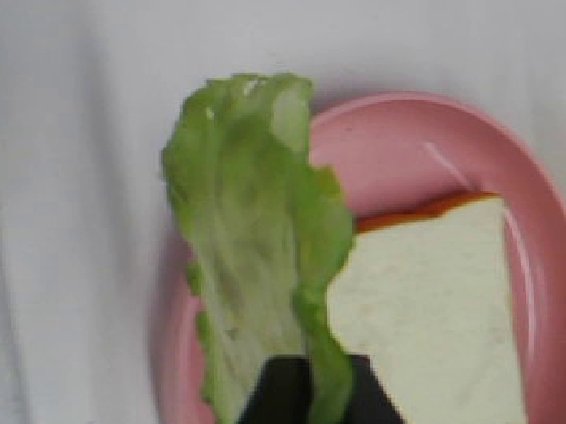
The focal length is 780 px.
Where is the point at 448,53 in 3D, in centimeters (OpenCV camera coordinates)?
(7.8, -7.4, 36.5)

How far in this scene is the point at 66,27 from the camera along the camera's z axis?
10.85 inches

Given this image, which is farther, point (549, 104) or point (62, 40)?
point (549, 104)

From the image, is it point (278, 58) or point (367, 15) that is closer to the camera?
point (278, 58)

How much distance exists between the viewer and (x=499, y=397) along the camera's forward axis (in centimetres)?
34.4

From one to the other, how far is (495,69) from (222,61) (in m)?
0.148

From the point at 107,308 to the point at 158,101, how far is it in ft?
0.254

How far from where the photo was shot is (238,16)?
0.309m

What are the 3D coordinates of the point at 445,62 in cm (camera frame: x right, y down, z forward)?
(7.6, -7.0, 36.5)

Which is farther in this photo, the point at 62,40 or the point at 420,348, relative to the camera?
the point at 420,348

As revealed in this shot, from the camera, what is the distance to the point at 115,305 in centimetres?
28.3

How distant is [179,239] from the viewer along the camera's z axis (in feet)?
0.971

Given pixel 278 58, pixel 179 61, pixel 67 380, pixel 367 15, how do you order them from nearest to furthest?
pixel 67 380 < pixel 179 61 < pixel 278 58 < pixel 367 15

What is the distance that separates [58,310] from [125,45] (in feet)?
0.317

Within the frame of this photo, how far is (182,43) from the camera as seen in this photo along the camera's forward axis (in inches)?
11.72

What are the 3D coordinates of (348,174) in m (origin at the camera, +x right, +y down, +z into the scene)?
(0.027, -0.016, 0.327)

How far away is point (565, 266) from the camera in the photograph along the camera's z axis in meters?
0.363

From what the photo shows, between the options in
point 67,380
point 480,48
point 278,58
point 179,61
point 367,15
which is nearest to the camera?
point 67,380

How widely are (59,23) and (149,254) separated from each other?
87 millimetres

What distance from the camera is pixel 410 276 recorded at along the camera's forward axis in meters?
0.319

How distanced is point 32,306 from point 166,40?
4.21 inches

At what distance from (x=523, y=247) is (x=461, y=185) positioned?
45mm

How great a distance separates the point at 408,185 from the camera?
1.127 feet
